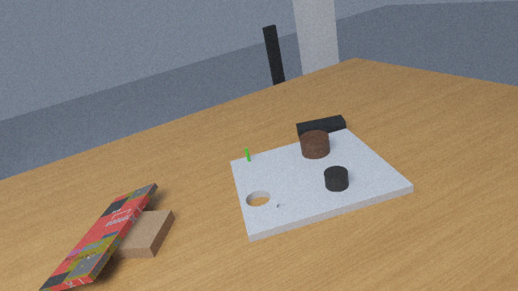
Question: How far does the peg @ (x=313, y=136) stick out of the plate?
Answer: Roughly 28 millimeters

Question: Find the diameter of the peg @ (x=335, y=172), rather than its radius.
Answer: Roughly 32 millimeters

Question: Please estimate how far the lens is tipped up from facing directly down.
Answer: Roughly 62 degrees

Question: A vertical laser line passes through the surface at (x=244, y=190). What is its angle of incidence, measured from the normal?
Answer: Roughly 0 degrees

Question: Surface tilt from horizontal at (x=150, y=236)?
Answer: Roughly 1 degree

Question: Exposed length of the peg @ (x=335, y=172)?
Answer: Roughly 21 millimeters

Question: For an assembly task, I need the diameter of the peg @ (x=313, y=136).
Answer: Roughly 47 millimeters

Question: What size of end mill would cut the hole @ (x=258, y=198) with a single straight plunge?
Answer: Roughly 36 millimeters

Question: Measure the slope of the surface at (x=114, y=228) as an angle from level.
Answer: Roughly 16 degrees

